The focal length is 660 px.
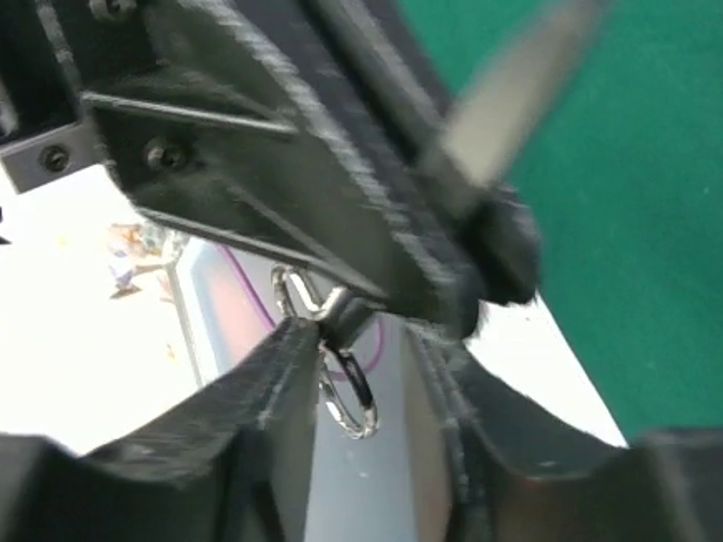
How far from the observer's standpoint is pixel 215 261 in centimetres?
90.7

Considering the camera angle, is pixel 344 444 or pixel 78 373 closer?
pixel 344 444

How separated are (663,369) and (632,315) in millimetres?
38

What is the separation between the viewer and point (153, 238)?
3.160 feet

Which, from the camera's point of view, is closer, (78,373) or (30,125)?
(30,125)

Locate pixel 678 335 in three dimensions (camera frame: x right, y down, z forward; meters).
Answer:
(0.187, 0.038, 0.386)

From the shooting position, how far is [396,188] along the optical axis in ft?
0.274

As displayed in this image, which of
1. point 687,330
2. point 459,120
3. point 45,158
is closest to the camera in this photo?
point 459,120

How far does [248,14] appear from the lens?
8.5 cm

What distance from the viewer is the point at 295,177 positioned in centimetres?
9.8

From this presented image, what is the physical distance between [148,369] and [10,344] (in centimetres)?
47.8

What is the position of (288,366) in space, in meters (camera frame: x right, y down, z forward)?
(-0.012, 0.015, 0.108)

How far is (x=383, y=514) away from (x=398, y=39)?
586mm

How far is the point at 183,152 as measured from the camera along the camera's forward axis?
12.8 centimetres

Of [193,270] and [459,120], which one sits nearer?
[459,120]

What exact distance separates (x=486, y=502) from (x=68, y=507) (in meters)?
0.038

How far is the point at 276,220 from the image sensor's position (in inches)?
4.39

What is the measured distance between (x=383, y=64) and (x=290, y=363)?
0.165 ft

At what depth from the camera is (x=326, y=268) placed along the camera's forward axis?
0.103 metres

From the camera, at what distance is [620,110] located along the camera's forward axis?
415 millimetres

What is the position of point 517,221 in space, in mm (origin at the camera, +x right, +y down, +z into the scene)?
(20, -6, 83)

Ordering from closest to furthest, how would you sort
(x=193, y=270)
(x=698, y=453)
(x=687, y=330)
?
1. (x=698, y=453)
2. (x=687, y=330)
3. (x=193, y=270)

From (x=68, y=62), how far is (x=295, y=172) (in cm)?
5.0
